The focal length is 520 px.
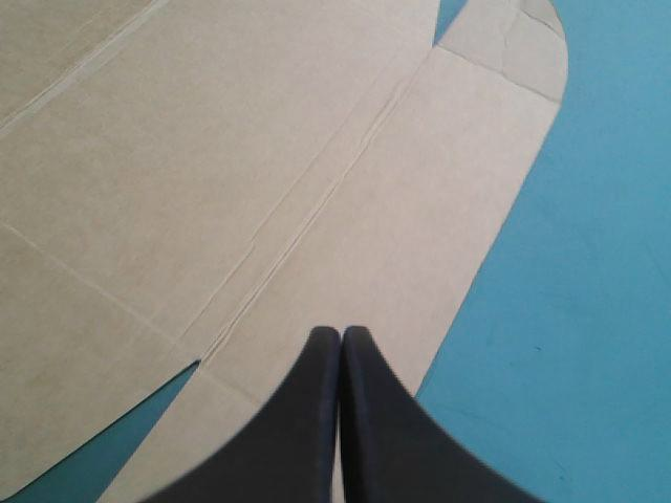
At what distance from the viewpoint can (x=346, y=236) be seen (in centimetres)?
30.7

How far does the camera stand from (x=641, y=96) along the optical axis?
40.0 centimetres

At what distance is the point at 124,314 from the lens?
26.8cm

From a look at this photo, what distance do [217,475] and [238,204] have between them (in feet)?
0.825

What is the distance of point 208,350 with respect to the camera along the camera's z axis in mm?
264

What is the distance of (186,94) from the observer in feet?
1.125

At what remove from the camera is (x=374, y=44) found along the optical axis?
39.0 centimetres

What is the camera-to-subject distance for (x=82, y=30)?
1.171 ft

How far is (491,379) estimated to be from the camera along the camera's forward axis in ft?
0.907

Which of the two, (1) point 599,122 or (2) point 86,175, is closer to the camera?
(2) point 86,175

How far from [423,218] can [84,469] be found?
0.219 metres

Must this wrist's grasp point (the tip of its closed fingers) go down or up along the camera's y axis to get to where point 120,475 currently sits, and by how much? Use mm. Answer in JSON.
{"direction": "down", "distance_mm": 79}

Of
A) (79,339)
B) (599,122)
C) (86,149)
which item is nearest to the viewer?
(79,339)

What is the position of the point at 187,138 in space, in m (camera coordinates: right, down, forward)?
(-0.092, -0.056, 0.326)

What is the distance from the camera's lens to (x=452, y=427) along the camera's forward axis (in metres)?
0.262

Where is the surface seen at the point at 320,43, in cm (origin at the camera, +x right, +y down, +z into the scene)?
(-1.0, -13.5, 38.3)

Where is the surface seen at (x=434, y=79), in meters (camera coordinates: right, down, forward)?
(0.073, -0.109, 0.380)

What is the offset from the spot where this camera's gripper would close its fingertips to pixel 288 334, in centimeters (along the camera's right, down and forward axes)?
(-2.5, 2.5, 15.1)

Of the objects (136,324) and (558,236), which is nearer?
(136,324)

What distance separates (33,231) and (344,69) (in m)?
0.225

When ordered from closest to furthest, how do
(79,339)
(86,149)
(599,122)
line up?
(79,339), (86,149), (599,122)

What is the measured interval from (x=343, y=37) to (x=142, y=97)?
153mm

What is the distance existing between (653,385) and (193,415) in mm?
246

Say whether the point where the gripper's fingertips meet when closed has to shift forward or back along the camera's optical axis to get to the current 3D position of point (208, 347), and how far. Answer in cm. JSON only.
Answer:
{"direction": "forward", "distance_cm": 14.3}

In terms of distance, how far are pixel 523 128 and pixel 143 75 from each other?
0.863 feet

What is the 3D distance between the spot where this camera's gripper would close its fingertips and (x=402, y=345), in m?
0.164
